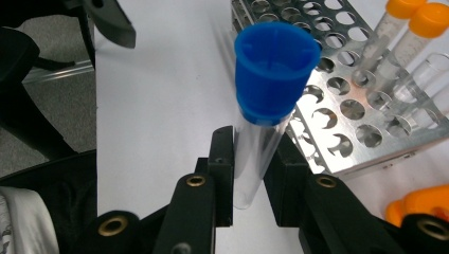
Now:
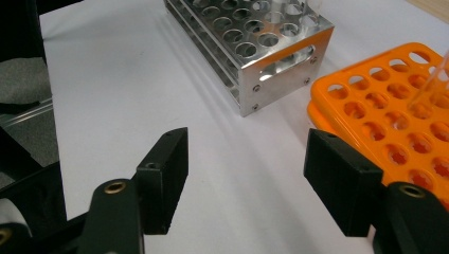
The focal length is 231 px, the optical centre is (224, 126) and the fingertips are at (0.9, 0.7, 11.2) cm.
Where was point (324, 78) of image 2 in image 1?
[427, 192]
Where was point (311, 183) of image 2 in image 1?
out of view
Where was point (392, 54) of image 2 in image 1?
out of view
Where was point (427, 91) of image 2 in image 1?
out of view
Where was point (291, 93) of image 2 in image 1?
[365, 175]
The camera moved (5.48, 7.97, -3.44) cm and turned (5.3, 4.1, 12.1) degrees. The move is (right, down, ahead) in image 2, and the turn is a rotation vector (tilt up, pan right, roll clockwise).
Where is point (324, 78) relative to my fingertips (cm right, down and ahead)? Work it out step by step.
Match in image 1: (427, 192)
Lens distortion: small
With the camera's turn undone = (427, 192) rotated by (-5.3, -4.1, -12.1) degrees = (414, 170)
Parallax in y = 170 − 78 = 92 px
Pixels from centre = 170 − 126 = 44 px
Depth = (focal length × move down − pixels from centre × move ahead) ÷ parallax = (231 × 7.97 − 44 × (-3.44)) ÷ 92 = (1841.07 − (-151.36)) ÷ 92 = 1992.43 ÷ 92 = 21.7 cm
Right of the camera = (x − centre x) × depth ÷ focal length = (324 − 224) × 21.7 ÷ 231 = 9.4 cm
Down from the camera = (y − centre y) × depth ÷ focal length = (78 − 126) × 21.7 ÷ 231 = -4.5 cm
Offset = (right, down, depth) − fingertips = (9.4, -4.5, 21.7) − (0.9, 0.7, 11.2) = (8.5, -5.2, 10.5) cm
Would the fingertips close on that exact spot? no
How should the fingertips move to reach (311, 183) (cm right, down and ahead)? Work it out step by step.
Match in image 1: out of view, so can't triangulate
Estimated depth ≈ 10.0 cm
Right of the camera = (x − centre x) × depth ÷ focal length = (311 − 224) × 10.0 ÷ 231 = 3.8 cm
Down from the camera = (y − centre y) × depth ÷ focal length = (183 − 126) × 10.0 ÷ 231 = 2.5 cm
Offset = (right, down, depth) − fingertips = (3.8, 2.5, 10.0) − (0.9, 0.7, 11.2) = (2.9, 1.8, -1.2) cm
Would the fingertips close on that exact spot? maybe
